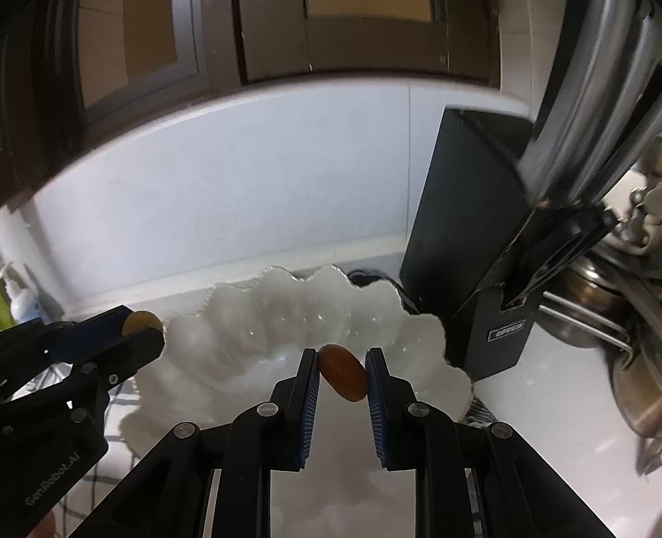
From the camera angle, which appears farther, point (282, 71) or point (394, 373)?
point (282, 71)

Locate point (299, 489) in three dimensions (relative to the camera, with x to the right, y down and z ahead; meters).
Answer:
(-0.027, 0.174, 0.170)

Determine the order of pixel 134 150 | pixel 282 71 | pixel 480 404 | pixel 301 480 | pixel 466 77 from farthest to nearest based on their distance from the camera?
1. pixel 466 77
2. pixel 282 71
3. pixel 134 150
4. pixel 480 404
5. pixel 301 480

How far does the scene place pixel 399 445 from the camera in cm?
6.5

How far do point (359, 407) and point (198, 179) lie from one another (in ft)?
0.92

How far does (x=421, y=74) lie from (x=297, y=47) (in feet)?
0.53

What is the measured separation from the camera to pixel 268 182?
28.7 cm

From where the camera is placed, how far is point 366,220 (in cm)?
33.6

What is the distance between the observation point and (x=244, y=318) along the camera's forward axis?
0.29 meters

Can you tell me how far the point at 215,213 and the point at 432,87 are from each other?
281mm

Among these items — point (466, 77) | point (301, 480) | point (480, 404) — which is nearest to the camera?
point (301, 480)

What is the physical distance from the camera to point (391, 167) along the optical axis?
0.980 feet

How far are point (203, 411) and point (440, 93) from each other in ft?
1.36

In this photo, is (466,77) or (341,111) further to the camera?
(466,77)

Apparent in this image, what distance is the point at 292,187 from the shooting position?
0.30 meters

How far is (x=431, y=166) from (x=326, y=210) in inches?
5.62

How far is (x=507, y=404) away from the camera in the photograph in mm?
209

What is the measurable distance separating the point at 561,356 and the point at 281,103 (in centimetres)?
41.6

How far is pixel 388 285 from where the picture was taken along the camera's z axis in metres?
0.26

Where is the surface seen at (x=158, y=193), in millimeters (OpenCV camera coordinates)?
(-195, -87, 264)

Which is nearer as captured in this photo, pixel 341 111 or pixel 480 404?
pixel 480 404

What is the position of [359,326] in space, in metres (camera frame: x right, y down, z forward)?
(0.028, 0.056, 0.271)

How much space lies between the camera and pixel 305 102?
0.24 metres
